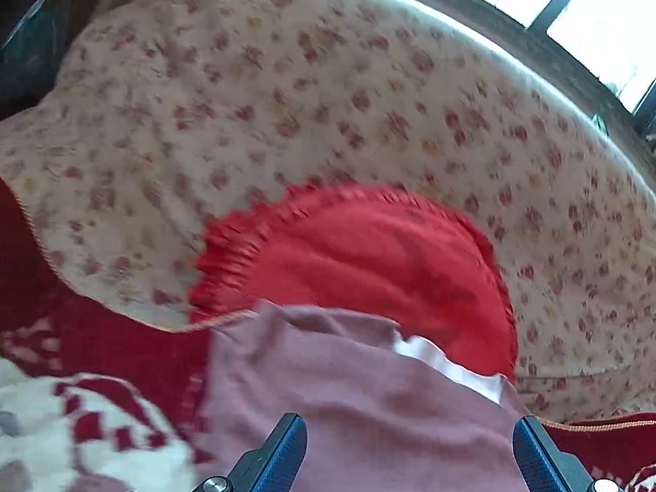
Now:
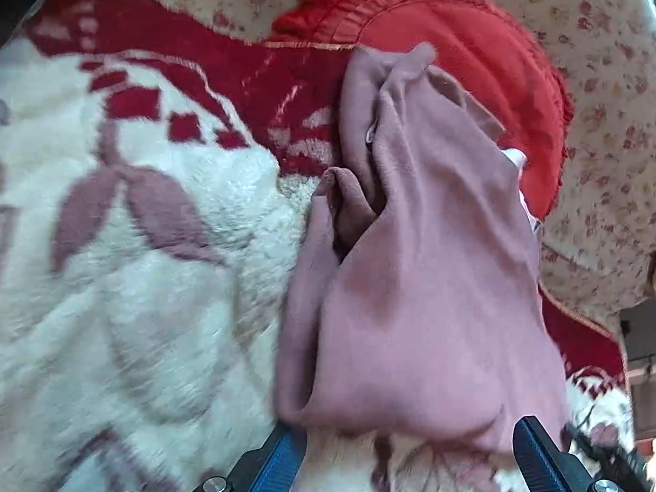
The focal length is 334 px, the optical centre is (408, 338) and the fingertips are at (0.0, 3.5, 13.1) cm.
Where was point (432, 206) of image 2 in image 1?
[327, 445]
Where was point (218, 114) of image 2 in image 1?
[145, 419]
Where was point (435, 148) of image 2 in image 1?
[312, 393]
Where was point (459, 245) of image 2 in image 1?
[374, 465]
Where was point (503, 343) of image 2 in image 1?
out of view
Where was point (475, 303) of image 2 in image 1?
out of view
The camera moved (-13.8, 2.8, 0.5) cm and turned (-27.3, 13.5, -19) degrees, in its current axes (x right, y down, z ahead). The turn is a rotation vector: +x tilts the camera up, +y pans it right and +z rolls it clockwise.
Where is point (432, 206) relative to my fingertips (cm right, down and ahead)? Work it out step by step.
Same point in image 1: (327, 445)
Lens distortion: small
With the camera's turn undone = (327, 445) rotated by (27.3, -13.5, 19) degrees = (233, 237)
Parallax in x = 233 - 432 = -199 px
Pixels from centre = 233 - 408 = -175 px
Depth = (focal length * move right - pixels from centre * move ahead) / parallax = (334 * (-13.8) - (-175) * 0.5) / (-199) = (-4609.2 - (-87.5)) / (-199) = -4521.7 / (-199) = 22.7 cm
Right of the camera ≈ 1.7 cm
Down from the camera ≈ -9.6 cm
Offset = (right, down, depth) - fingertips = (1.7, -9.6, 22.7) - (0.0, 3.5, 13.1) = (1.7, -13.1, 9.6) cm
Between the fingers? no
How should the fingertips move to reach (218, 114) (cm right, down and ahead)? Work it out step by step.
Same point in image 1: (145, 419)
Lens distortion: too large to triangulate
Depth ≈ 12.6 cm
Right of the camera ≈ -10.2 cm
Down from the camera ≈ -12.0 cm
Offset = (right, down, depth) - fingertips = (-10.2, -12.0, 12.6) - (0.0, 3.5, 13.1) = (-10.2, -15.5, -0.5) cm
Between the fingers? no
